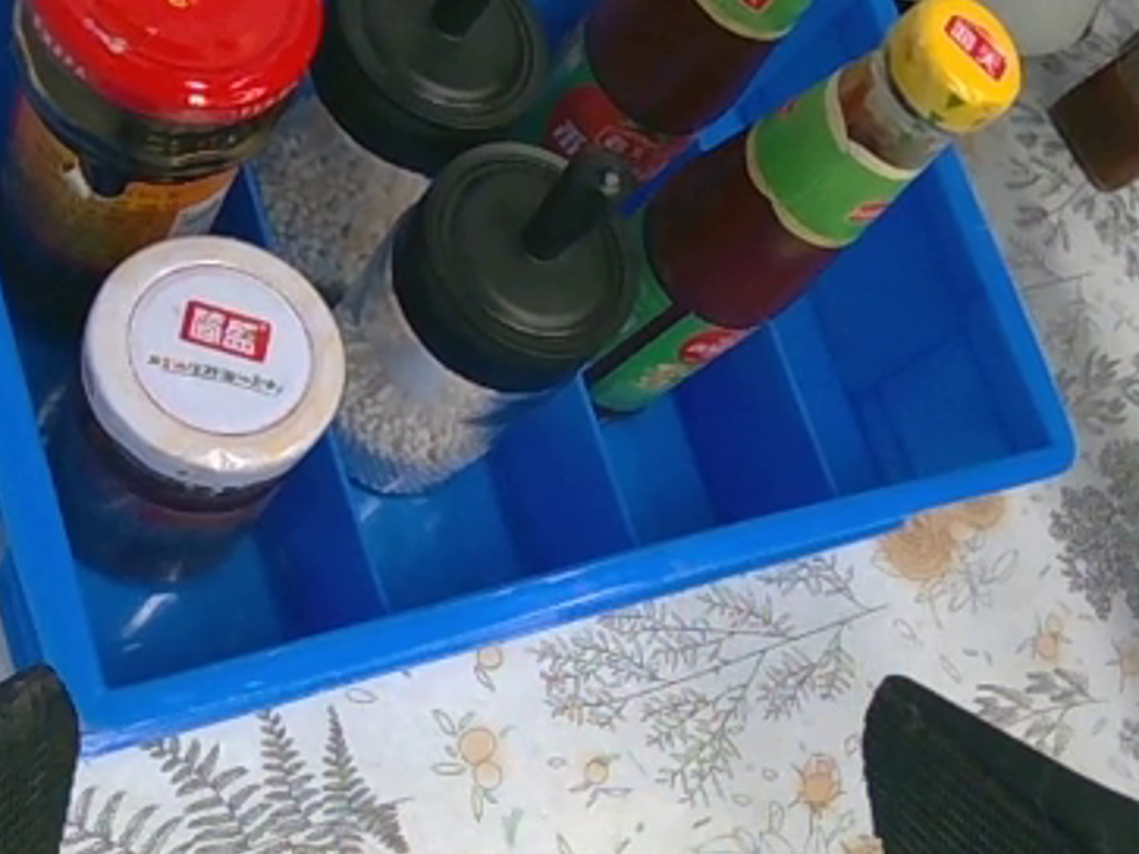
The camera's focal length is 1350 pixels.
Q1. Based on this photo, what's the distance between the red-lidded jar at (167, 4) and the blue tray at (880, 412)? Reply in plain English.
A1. 12.8 inches

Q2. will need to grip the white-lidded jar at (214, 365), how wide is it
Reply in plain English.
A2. That'd be about 2.1 inches.

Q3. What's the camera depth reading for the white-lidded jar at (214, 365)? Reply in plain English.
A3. About 12.4 inches.

